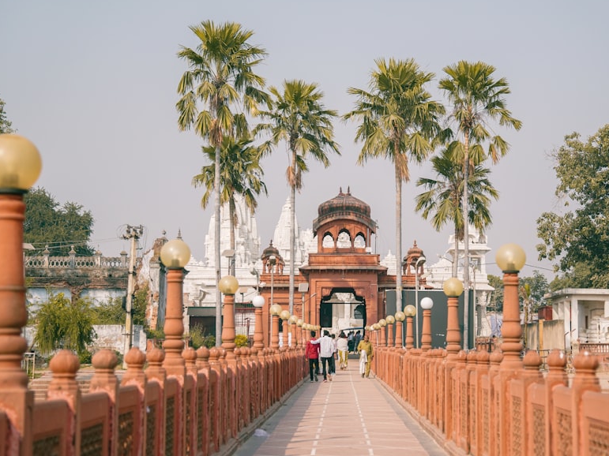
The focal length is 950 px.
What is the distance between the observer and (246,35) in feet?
110

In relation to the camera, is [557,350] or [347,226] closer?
[557,350]

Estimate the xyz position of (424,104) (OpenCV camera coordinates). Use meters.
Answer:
(5.10, -5.25, 40.31)

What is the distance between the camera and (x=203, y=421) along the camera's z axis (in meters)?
11.7

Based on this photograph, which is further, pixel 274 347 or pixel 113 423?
pixel 274 347

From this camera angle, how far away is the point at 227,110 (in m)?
33.7

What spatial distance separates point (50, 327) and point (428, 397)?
88.9 feet

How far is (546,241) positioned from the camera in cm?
5859

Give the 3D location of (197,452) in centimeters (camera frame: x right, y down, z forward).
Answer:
(-125, 262, 1114)

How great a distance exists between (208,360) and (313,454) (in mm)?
1964

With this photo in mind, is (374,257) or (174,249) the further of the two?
(374,257)

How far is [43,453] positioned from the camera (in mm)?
5622

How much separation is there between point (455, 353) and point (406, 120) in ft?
83.0

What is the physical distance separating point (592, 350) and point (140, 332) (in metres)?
21.5

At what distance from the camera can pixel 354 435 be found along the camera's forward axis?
15755 mm

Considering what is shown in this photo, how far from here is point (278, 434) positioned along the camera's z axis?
53.2 feet

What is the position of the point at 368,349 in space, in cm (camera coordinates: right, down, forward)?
(256, 485, 3800)

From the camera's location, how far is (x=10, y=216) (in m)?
5.46

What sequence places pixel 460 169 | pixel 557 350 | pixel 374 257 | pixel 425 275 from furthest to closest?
pixel 425 275 → pixel 374 257 → pixel 460 169 → pixel 557 350

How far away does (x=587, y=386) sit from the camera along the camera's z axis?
698 centimetres

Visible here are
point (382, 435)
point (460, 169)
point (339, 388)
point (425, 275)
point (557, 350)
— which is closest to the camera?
point (557, 350)

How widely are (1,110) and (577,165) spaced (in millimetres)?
33770

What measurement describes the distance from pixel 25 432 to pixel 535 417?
16.0ft
